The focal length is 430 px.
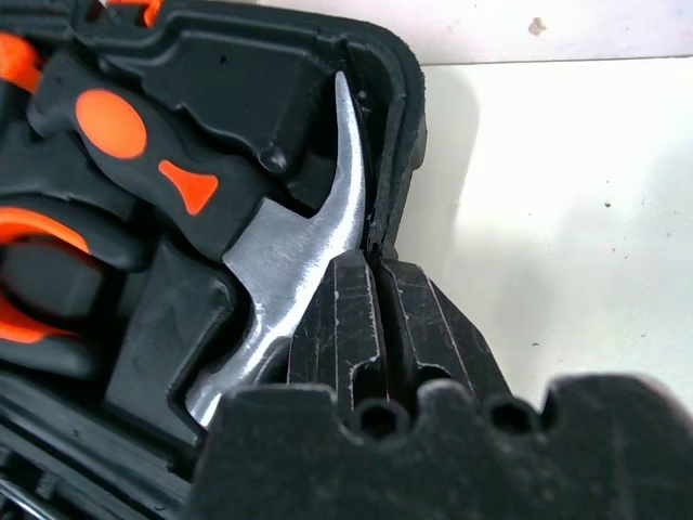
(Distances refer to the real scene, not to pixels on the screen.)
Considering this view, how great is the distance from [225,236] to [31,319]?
0.075 m

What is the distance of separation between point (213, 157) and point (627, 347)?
0.421ft

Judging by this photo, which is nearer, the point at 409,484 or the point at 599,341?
the point at 409,484

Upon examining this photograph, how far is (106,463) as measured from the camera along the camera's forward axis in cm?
12.4

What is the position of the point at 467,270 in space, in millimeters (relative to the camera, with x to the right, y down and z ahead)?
(37, 4, 129)

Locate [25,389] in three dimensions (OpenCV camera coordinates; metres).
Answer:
(-0.100, 0.042, 0.133)

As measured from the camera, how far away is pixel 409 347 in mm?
68

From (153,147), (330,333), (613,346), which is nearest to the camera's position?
(330,333)

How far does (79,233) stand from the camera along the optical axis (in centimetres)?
13.9

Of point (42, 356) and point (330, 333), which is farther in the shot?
point (42, 356)

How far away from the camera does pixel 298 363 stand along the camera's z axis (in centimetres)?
6.7

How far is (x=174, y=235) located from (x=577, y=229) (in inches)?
4.76

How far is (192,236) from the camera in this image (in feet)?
0.419

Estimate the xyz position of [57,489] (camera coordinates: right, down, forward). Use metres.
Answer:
(-0.089, 0.072, 0.131)

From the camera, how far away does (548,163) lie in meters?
0.128

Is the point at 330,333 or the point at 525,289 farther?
the point at 525,289

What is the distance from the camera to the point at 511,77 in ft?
0.456

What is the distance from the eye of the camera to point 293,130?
13.0 centimetres

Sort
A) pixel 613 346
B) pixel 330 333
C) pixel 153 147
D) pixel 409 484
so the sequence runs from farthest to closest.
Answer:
pixel 153 147, pixel 613 346, pixel 330 333, pixel 409 484

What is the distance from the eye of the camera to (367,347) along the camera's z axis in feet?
0.218

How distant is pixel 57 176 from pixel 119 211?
0.100 ft

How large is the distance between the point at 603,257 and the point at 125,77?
0.563 ft

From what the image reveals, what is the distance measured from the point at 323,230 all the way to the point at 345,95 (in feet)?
0.139
